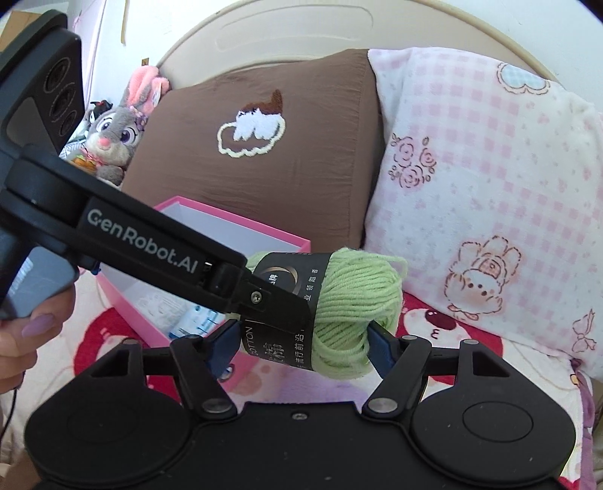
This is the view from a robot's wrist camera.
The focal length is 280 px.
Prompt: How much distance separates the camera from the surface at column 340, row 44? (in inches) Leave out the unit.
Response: 15.3

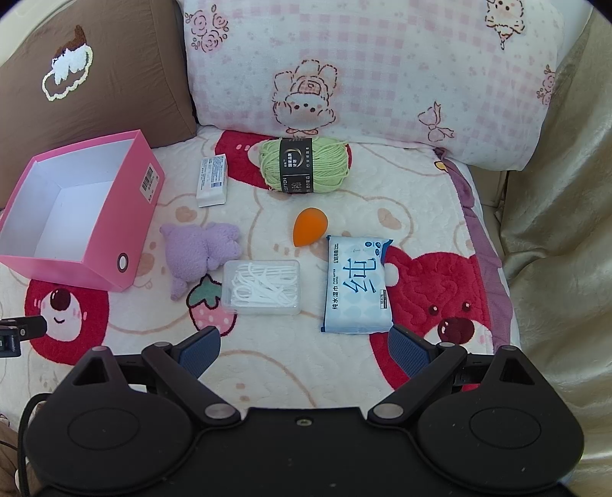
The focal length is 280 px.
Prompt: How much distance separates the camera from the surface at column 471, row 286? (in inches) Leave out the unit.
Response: 12.9

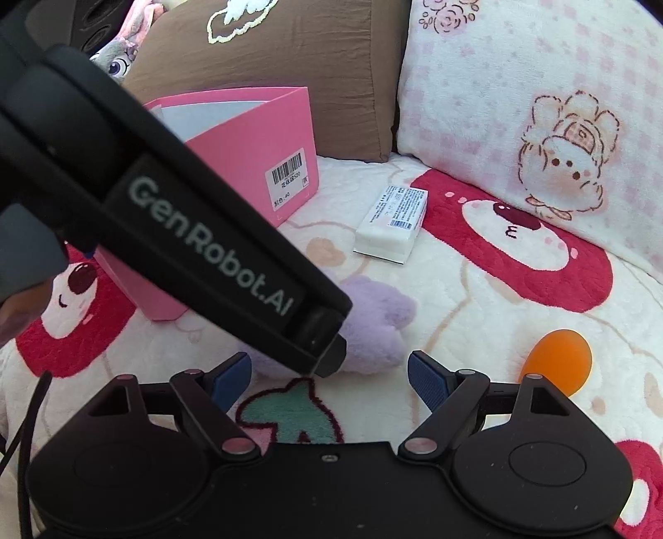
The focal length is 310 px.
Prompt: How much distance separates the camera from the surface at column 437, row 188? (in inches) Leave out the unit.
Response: 11.4

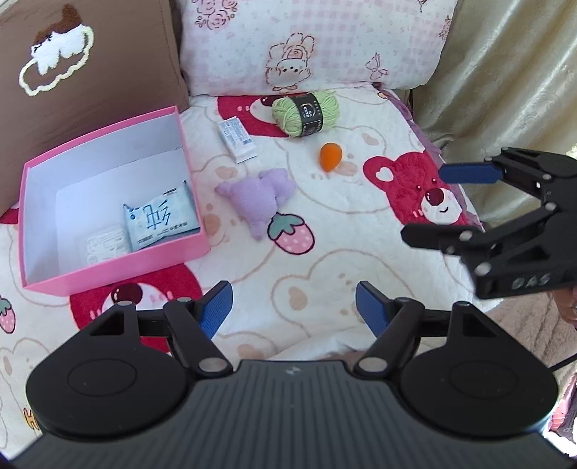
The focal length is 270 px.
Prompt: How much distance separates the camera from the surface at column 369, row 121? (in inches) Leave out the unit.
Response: 20.6

